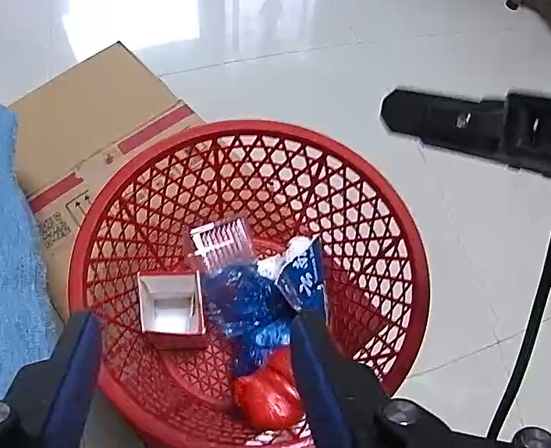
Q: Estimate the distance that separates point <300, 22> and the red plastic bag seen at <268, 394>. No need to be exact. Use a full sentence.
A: Between point <300, 22> and the red plastic bag seen at <268, 394>, the distance is 1099 millimeters.
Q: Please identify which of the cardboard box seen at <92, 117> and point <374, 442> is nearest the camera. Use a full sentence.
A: Between the cardboard box seen at <92, 117> and point <374, 442>, the one that comes first in depth is point <374, 442>.
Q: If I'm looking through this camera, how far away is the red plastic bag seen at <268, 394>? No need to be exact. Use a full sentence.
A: The photo places the red plastic bag seen at <268, 394> at a depth of 311 millimeters.
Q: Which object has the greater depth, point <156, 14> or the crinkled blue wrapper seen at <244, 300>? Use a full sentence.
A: As for point <156, 14> and the crinkled blue wrapper seen at <244, 300>, the farther away is point <156, 14>.
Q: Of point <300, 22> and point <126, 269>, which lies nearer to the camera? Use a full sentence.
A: Of point <300, 22> and point <126, 269>, the shallower in depth is point <126, 269>.
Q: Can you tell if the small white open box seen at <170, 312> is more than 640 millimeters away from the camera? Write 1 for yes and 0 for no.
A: 0
